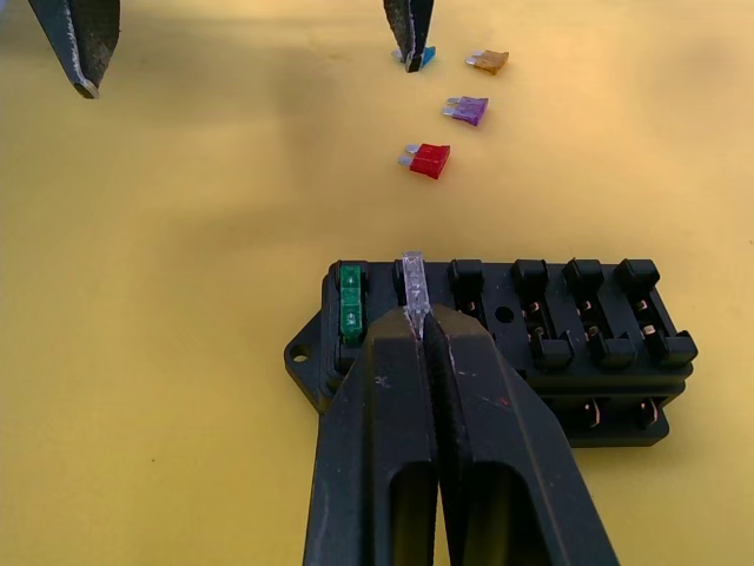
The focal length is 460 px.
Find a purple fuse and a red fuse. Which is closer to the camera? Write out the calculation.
Purple fuse: pixel (467, 111), depth ≈ 22.2 cm
Red fuse: pixel (428, 159), depth ≈ 19.7 cm
Comparison: 19.7 < 22.2
Answer: red fuse
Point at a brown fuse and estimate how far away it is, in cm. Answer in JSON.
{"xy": [489, 59], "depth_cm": 25.0}
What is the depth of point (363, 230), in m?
0.177
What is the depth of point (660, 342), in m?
0.120
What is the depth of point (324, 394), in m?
0.121
